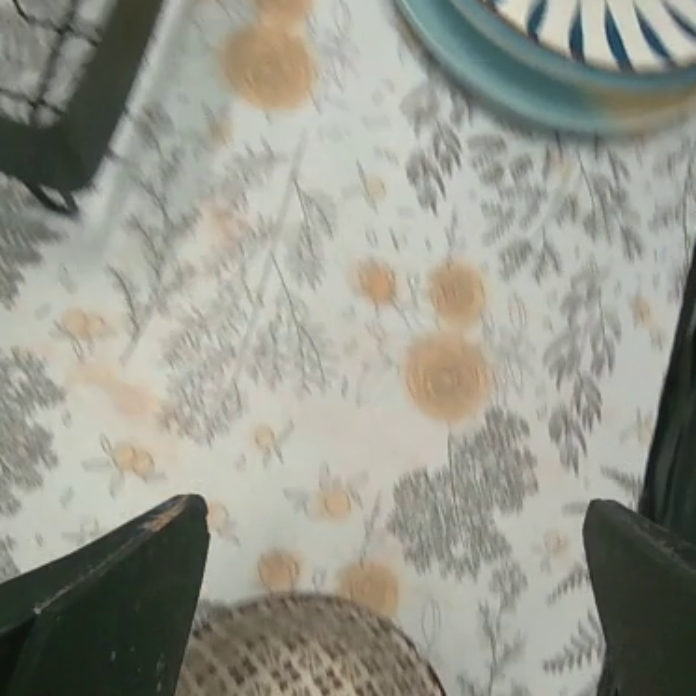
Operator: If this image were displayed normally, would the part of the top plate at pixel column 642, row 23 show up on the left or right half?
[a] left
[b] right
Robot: b
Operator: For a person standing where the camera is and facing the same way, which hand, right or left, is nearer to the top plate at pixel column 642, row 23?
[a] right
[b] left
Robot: a
